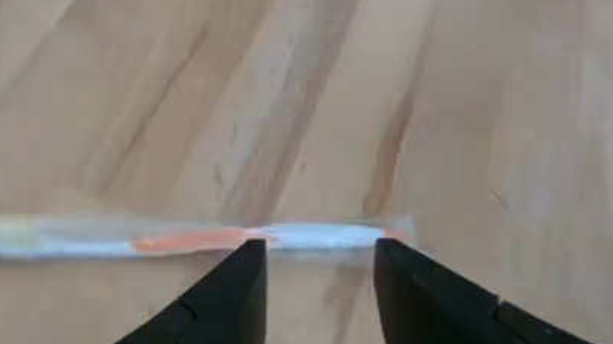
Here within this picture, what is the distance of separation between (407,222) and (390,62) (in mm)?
90

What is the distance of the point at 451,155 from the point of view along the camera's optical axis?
0.25 m

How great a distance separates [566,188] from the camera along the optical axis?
10.04 inches

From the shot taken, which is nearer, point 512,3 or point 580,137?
point 580,137

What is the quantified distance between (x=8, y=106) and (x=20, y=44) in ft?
0.12

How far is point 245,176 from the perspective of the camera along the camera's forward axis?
0.22m

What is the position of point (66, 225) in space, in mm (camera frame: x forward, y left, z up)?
(195, 99, -22)

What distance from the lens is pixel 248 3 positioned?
0.27 m

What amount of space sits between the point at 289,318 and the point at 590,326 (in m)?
0.14

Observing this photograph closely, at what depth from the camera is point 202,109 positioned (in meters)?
0.23

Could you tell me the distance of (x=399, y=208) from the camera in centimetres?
23.0

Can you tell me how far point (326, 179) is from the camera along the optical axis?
0.23m

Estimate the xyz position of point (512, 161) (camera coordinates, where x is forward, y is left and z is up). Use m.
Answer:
(0.255, -0.103, 0.005)

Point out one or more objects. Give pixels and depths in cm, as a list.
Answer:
- wooden bench (513, 79): 28.0 cm
- wrapped toothbrush (182, 238): 20.2 cm

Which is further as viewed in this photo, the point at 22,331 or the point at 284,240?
the point at 284,240

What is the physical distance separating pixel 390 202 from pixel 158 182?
0.345 feet

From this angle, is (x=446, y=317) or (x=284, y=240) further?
(x=284, y=240)

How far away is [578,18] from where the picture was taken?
313 mm
